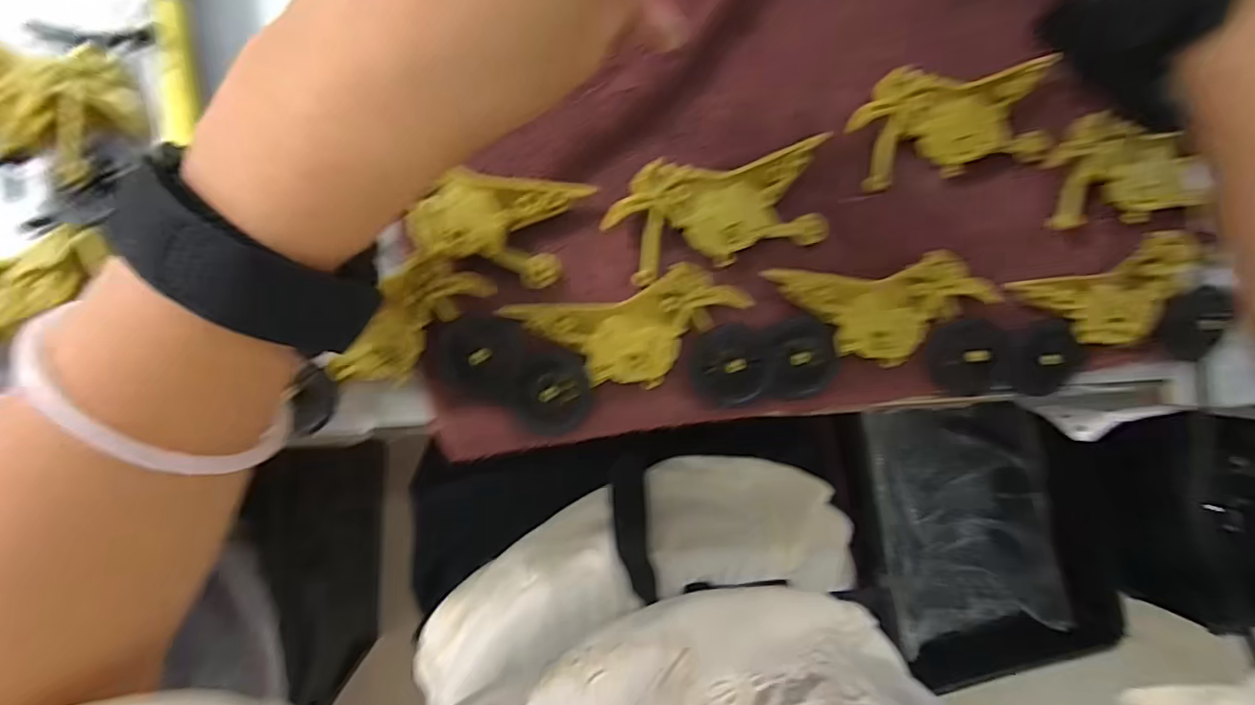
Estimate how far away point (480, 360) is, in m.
0.237
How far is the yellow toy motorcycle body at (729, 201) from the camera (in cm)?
25.5
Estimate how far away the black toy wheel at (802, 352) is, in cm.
25.6
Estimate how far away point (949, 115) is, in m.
0.259
